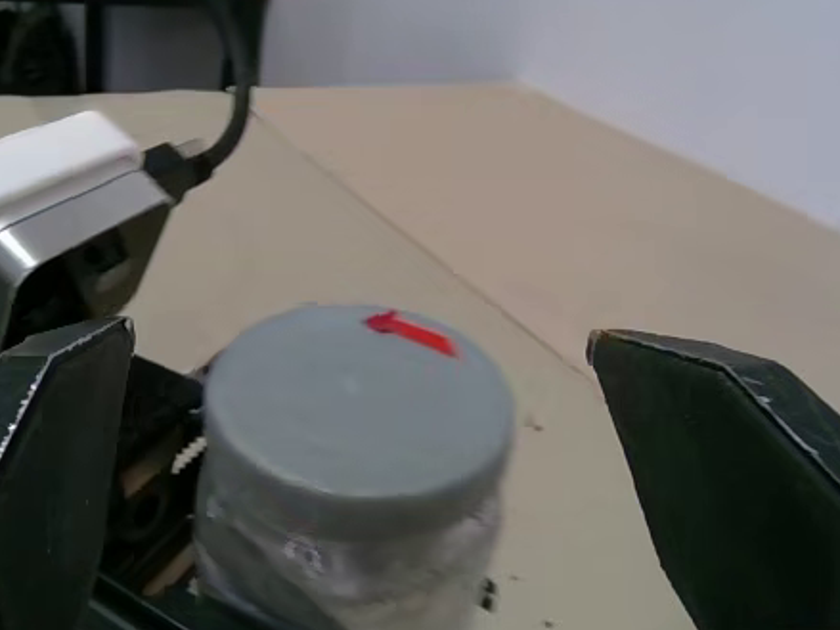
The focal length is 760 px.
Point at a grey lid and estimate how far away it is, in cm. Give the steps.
Pixel: (353, 431)
Edges: (205, 422), (511, 422)
Span in pixels = 511 - 205 = 306 px
Actual span ≈ 4.2 cm
Depth = focal length * actual span / span in pixels = 760 * 4.2 / 306 = 10.4 cm
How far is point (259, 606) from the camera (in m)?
0.12
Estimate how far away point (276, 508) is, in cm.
9.7
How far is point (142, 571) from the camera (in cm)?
15.5
